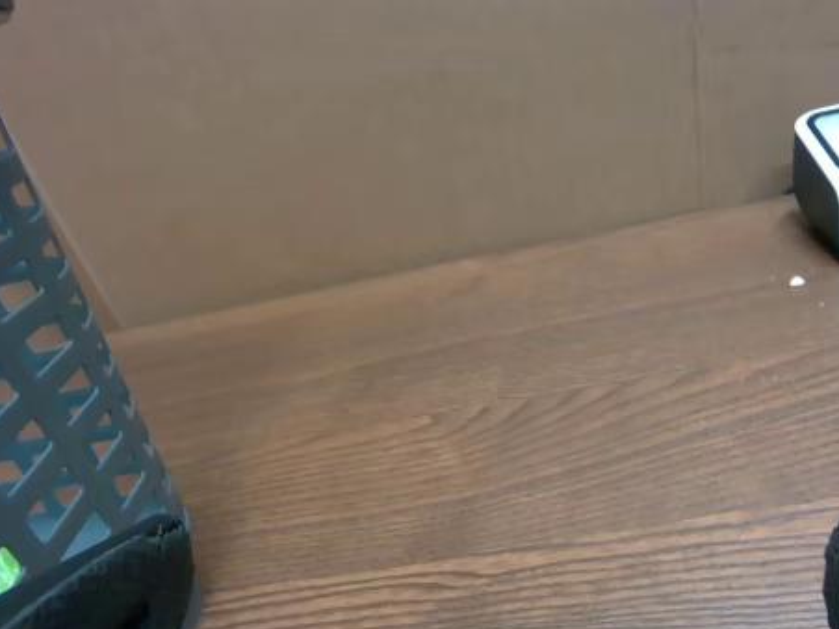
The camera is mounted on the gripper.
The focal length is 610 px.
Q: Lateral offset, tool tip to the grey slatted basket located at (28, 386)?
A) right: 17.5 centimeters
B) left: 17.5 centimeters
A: B
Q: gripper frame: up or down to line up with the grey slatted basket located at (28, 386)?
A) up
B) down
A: B
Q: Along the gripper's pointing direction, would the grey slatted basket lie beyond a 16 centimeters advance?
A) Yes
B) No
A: B
